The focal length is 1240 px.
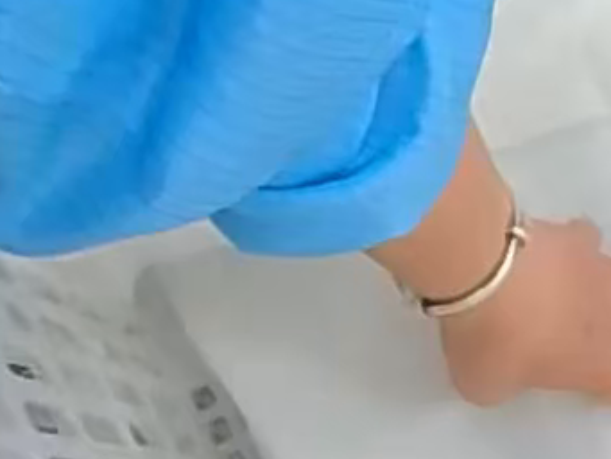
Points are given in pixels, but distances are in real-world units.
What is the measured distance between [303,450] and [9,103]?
1.248ft

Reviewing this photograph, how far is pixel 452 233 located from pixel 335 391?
17.2cm

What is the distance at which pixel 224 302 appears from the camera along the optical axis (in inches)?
23.44

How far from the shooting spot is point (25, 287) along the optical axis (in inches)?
18.08

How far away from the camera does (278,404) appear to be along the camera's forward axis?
1.934 feet

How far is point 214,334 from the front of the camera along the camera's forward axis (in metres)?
0.594

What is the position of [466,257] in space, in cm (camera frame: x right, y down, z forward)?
(5.8, 1.0, 44.7)

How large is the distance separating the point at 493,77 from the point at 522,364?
170 mm

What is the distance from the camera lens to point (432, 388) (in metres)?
0.591

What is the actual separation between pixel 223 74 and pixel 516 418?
1.182 feet

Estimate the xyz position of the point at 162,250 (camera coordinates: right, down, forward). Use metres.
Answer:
(-0.067, 0.010, 0.610)

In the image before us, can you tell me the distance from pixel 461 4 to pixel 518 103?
259 millimetres

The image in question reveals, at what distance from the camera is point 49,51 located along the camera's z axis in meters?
0.233

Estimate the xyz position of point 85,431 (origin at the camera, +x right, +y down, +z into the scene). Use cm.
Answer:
(-7.4, 6.9, 44.1)

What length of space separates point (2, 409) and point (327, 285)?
247mm

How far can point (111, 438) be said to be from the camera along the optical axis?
0.467 metres

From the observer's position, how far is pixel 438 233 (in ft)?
1.450

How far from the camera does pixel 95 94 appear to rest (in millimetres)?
279
